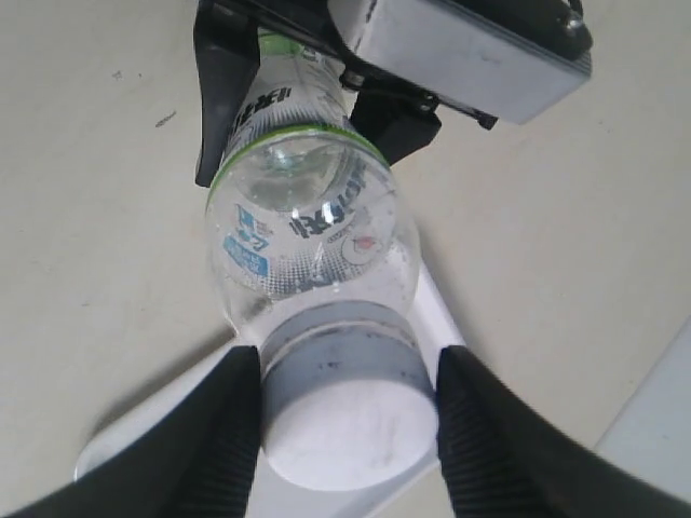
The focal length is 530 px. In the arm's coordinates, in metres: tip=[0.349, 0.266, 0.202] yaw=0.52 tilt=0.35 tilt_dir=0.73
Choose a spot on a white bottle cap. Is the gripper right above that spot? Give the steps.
White bottle cap: pixel (348, 422)
Spot straight below the gripper: (216, 191)
Gap right in the image ~ -0.009 m (as if seen from straight overhead; perspective puts the point's pixel right of the landing spot)
Gap up in the image ~ 0.008 m (as if seen from straight overhead; perspective puts the point's pixel below the landing spot)
Image right, in the arm's axes = (cos(yaw), sin(yaw)) = (cos(0.52), sin(0.52)) = (0.868, 0.497)
Image up, in the arm's axes = (-sin(yaw), cos(yaw)) = (-0.497, 0.868)
Move = gap right * image right + gap up * image up = -0.009 * (0.868, 0.497) + 0.008 * (-0.497, 0.868) = (-0.012, 0.002) m
New position = tip + move = (0.349, 0.266) + (-0.012, 0.002) = (0.337, 0.268) m
Length of the move = sqrt((-0.012)**2 + 0.002**2) = 0.012 m
Lined up (within 0.02 m)? 0.012 < 0.02, so yes
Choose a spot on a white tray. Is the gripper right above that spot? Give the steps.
White tray: pixel (121, 434)
Spot straight below the gripper: (216, 191)
Gap right in the image ~ -0.064 m
Gap up in the image ~ -0.149 m
Image right, in the arm's axes = (cos(yaw), sin(yaw)) = (cos(0.52), sin(0.52)) = (0.868, 0.497)
Image up, in the arm's axes = (-sin(yaw), cos(yaw)) = (-0.497, 0.868)
Move = gap right * image right + gap up * image up = -0.064 * (0.868, 0.497) + (-0.149) * (-0.497, 0.868) = (0.019, -0.161) m
New position = tip + move = (0.349, 0.266) + (0.019, -0.161) = (0.368, 0.105) m
Length of the move = sqrt(0.019**2 + (-0.161)**2) = 0.162 m
Lined up (within 0.02 m)? 0.162 >= 0.02, so no
